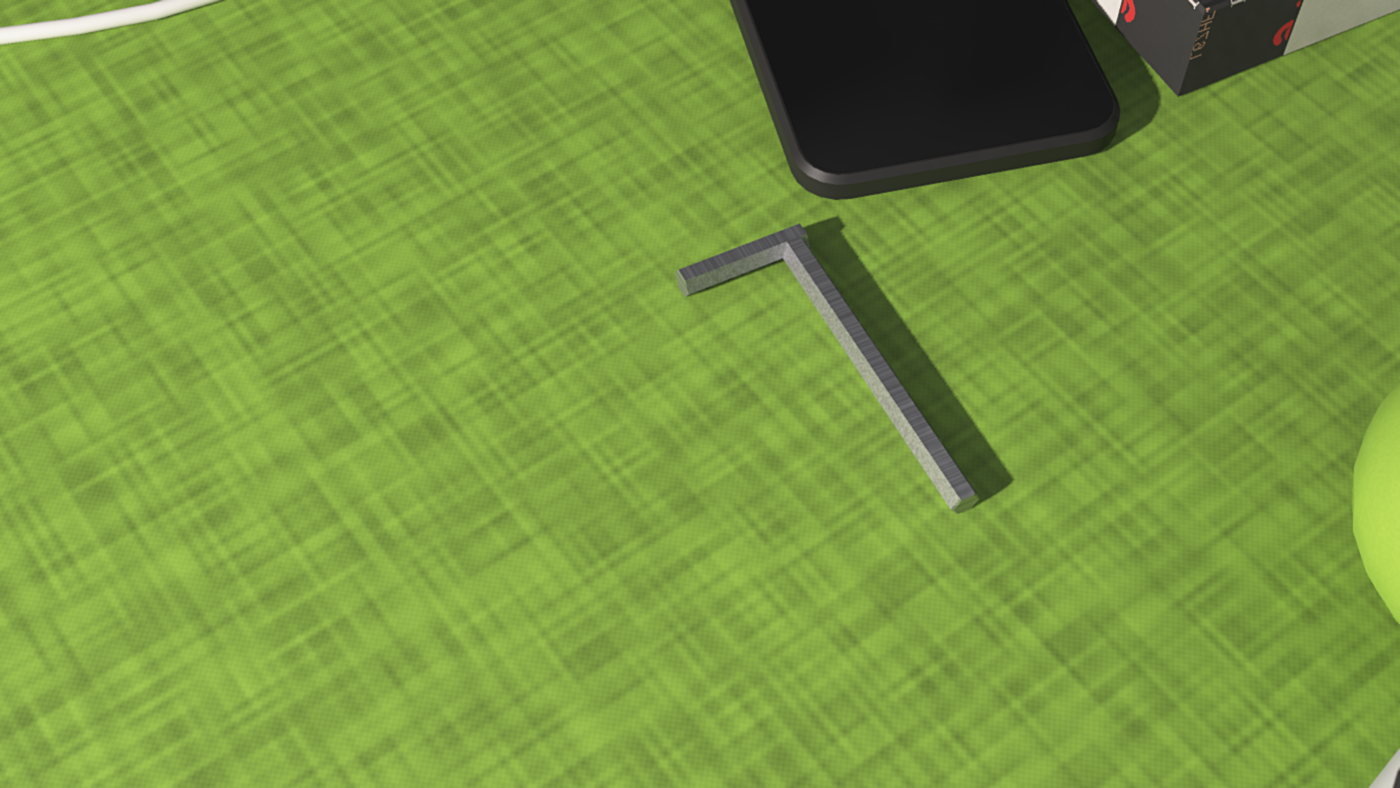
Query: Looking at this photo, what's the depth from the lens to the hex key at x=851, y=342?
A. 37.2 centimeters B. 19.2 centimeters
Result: A.
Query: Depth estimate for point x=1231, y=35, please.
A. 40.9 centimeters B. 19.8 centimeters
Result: A.
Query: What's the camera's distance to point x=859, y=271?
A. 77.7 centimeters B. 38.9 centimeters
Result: B.
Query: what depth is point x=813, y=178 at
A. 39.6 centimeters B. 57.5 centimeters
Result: A.
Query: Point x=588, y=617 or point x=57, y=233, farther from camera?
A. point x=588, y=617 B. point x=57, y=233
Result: B.
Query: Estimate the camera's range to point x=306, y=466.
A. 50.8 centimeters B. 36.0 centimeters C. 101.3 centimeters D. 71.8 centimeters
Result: B.
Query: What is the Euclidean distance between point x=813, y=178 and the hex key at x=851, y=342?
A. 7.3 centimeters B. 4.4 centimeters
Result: B.
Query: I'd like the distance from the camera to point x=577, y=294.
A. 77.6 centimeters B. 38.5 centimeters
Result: B.
